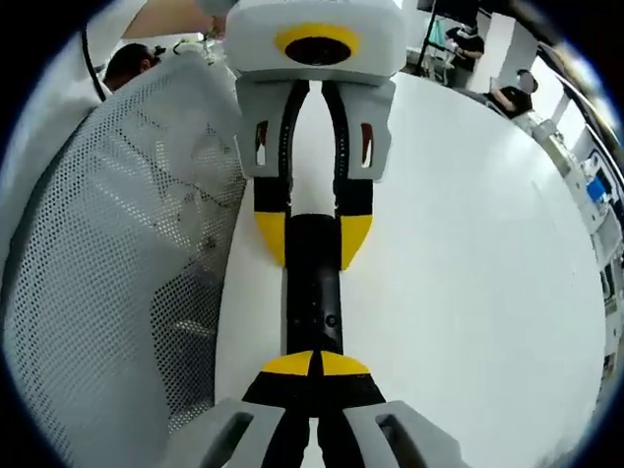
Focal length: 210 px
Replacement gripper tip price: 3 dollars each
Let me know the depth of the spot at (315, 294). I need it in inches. 5.8
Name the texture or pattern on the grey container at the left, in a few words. mesh with many tiny holes
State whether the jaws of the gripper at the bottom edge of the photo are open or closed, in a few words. closed, tips together
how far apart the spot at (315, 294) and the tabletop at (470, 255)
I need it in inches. 6.4
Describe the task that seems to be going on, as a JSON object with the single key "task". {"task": "handling a dark elongated object with two robot grippers over a white table"}
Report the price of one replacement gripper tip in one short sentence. One replacement gripper tip costs 3 dollars.
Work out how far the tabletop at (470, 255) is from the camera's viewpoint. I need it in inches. 6.5
